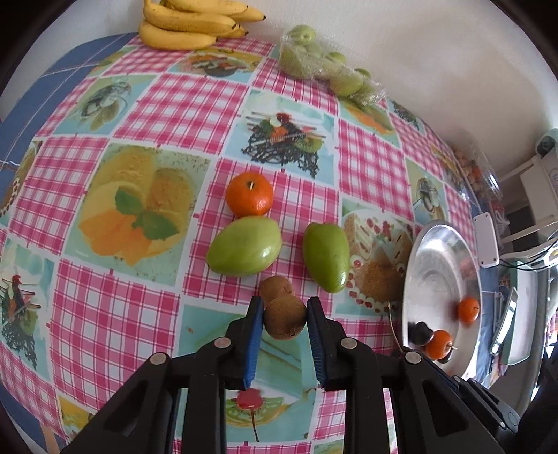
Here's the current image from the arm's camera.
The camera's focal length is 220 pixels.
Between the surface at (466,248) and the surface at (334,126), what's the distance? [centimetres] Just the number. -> 27
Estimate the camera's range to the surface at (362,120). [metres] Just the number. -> 0.27
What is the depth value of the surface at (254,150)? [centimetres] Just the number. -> 19
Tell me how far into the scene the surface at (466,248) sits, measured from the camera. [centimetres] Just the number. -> 24
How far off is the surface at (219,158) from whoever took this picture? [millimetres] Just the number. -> 179
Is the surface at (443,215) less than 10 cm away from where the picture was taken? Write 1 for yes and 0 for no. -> 0
